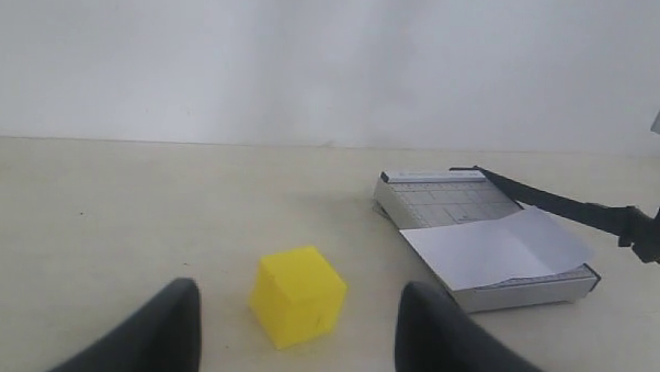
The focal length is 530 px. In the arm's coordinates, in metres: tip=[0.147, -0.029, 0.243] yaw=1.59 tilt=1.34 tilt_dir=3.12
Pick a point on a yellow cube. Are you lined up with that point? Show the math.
Yellow cube: at (298, 293)
Going straight down, the gripper lands: below the picture
Error right in the picture ≈ 0.049 m
Error up in the picture ≈ 0.247 m
Picture right, in the arm's axes = (cos(yaw), sin(yaw)) = (cos(1.59), sin(1.59)) = (-0.019, 1.000)
Picture up, in the arm's axes = (-sin(yaw), cos(yaw)) = (-1.000, -0.019)
Move = error right × picture right + error up × picture up = 0.049 × (-0.019, 1.000) + 0.247 × (-1.000, -0.019) = (-0.248, 0.044) m
Target = tip + move = (0.147, -0.029) + (-0.248, 0.044) = (-0.101, 0.015) m
Length of the move = √((-0.248)² + 0.044²) = 0.252 m
Lined up (within 0.02 m)? 0.252 ≥ 0.02, so no
